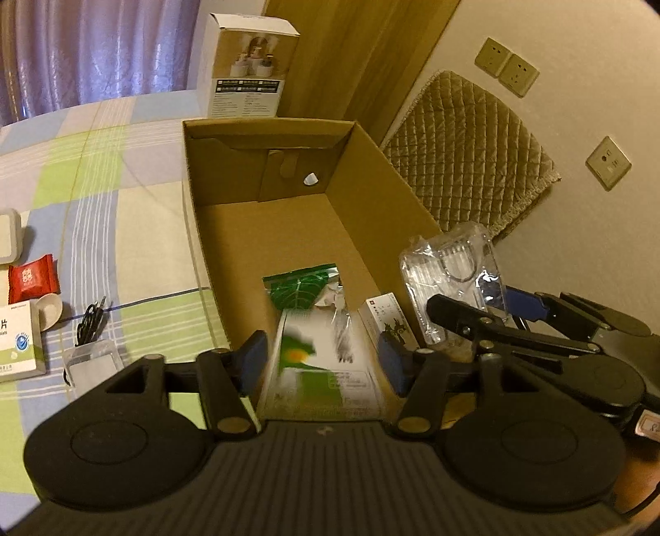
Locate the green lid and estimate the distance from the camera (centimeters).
No green lid in view, so I can't say.
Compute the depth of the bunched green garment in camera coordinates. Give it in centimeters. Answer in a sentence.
No bunched green garment in view, so I can't say.
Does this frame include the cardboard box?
Yes.
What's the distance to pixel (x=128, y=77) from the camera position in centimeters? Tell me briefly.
Around 100.0 cm.
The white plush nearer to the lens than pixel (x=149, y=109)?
No white plush in view, so I can't say.
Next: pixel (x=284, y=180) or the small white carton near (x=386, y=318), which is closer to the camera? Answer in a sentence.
The small white carton near (x=386, y=318) is closer to the camera.
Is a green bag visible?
Yes.
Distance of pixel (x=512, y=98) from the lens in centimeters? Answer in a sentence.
Pixel (x=512, y=98) sits about 55.8 cm away.
